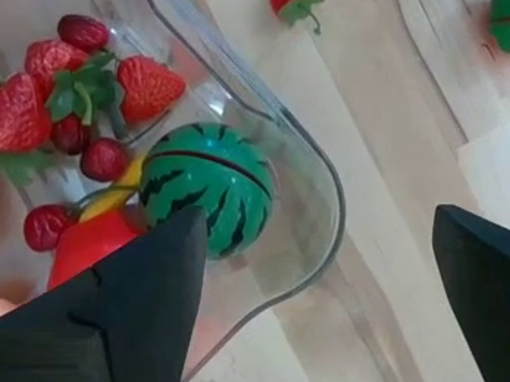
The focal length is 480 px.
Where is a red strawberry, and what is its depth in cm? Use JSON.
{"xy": [153, 85], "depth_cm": 22.9}
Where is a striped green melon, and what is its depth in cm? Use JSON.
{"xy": [206, 169], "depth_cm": 20.1}
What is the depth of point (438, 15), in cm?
28.2
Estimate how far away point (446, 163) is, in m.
0.278
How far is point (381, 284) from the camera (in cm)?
26.9
